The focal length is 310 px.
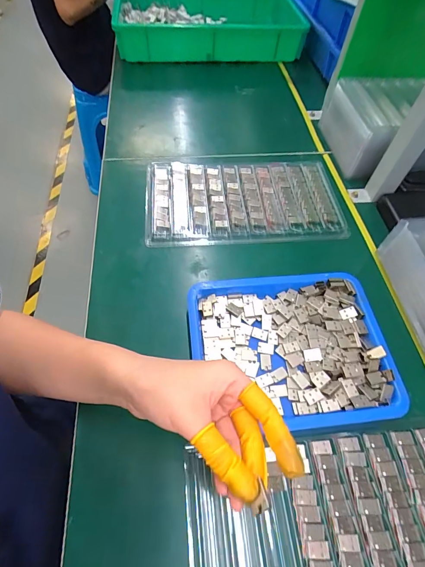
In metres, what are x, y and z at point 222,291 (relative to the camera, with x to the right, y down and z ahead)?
(0.012, 0.010, 0.385)

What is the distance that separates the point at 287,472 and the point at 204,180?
423 millimetres

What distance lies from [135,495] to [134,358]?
15.8 centimetres

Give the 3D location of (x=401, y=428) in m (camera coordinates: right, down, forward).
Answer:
(0.194, 0.149, 0.320)

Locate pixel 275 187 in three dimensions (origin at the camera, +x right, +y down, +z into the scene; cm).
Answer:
(10.1, -15.5, 50.4)

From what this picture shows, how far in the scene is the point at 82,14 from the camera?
0.902 meters

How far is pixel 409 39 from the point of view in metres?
0.514

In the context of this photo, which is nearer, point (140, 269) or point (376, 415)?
point (376, 415)

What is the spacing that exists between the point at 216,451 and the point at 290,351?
0.178 meters

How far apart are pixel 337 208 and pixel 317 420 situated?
318 millimetres

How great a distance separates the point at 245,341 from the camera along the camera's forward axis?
361 mm

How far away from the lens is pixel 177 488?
322 mm

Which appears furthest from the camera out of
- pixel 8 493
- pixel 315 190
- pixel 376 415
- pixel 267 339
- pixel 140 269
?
pixel 315 190

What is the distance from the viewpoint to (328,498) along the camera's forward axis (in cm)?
28.4

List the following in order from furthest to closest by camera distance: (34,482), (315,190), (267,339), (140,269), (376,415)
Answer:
(315,190) → (140,269) → (267,339) → (376,415) → (34,482)

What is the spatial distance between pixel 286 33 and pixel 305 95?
0.150 meters

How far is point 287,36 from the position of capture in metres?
0.686

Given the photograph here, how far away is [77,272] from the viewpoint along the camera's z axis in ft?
4.653

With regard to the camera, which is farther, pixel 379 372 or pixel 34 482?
pixel 379 372

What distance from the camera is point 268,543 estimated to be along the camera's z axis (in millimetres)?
273

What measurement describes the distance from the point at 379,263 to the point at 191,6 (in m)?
0.799

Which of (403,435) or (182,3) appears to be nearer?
(403,435)

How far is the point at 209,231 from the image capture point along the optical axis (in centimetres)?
45.0
